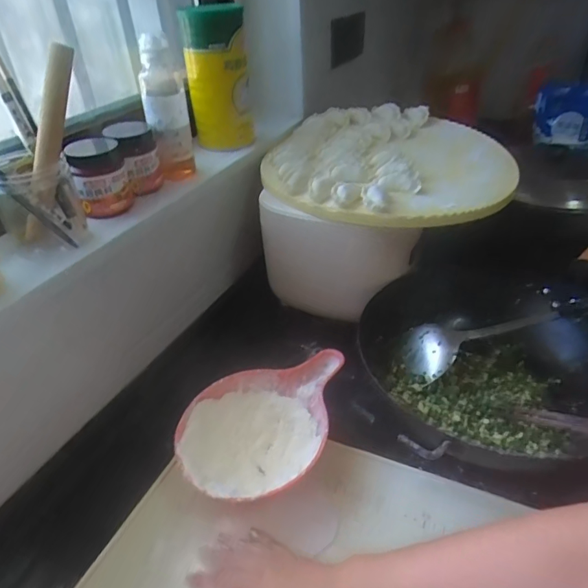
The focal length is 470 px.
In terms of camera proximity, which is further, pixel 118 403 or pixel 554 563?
pixel 118 403

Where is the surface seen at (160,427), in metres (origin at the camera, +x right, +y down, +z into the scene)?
(-0.247, 0.248, 0.879)

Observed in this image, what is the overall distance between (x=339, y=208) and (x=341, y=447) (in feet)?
0.993

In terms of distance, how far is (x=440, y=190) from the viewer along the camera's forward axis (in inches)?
25.91

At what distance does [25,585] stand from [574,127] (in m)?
1.597

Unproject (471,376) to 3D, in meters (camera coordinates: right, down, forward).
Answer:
(0.237, 0.110, 0.633)

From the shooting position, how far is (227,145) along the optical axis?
0.821 meters

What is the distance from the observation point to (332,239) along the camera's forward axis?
0.659m

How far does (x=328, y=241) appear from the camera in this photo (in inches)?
26.20

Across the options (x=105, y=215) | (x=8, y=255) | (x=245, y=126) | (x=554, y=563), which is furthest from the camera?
(x=245, y=126)

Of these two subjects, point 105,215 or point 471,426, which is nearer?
point 471,426

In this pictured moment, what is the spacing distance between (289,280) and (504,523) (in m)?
0.476

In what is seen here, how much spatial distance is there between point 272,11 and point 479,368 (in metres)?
0.676

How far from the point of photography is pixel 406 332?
2.200 ft

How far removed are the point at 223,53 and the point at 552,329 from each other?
621 mm

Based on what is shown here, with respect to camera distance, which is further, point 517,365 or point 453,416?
point 517,365

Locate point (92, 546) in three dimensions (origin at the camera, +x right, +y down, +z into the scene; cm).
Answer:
(-35.7, 44.6, 83.8)

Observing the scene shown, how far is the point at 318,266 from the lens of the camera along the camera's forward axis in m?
0.710

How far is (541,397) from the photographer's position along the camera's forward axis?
2.015 feet

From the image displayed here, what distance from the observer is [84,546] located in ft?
2.730

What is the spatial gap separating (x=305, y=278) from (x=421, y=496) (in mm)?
351

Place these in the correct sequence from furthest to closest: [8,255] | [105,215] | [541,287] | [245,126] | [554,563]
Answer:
[245,126] > [541,287] > [105,215] > [8,255] > [554,563]

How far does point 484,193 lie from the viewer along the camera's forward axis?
695 mm
